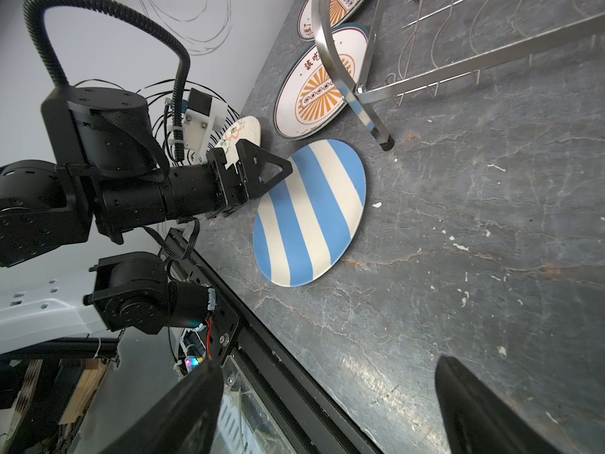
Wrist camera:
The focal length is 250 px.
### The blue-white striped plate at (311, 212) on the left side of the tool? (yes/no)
yes

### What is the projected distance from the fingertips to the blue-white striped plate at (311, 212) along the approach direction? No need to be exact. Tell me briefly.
Still 26 cm.

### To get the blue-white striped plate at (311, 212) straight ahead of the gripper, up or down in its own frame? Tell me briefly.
It's down in the gripper's frame.

